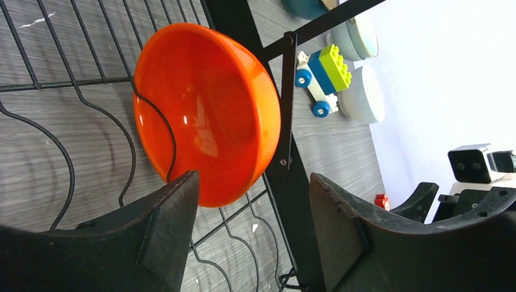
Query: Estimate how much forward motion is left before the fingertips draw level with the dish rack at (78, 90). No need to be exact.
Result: 5 centimetres
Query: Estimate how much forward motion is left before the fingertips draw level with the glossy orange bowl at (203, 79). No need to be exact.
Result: 7 centimetres
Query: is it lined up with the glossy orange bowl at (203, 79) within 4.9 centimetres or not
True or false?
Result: True
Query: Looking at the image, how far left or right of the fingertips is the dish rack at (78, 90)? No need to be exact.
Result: 11 centimetres to the left
